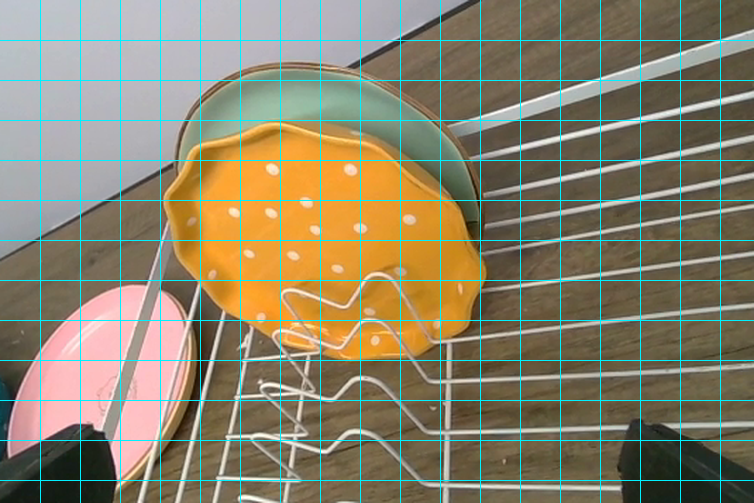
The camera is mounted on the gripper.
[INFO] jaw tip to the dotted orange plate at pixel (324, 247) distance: 250 mm
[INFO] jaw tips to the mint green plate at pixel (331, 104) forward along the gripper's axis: 230 mm
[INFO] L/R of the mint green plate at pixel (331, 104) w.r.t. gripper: Left
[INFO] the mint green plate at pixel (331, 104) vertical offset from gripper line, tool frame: 22 mm up
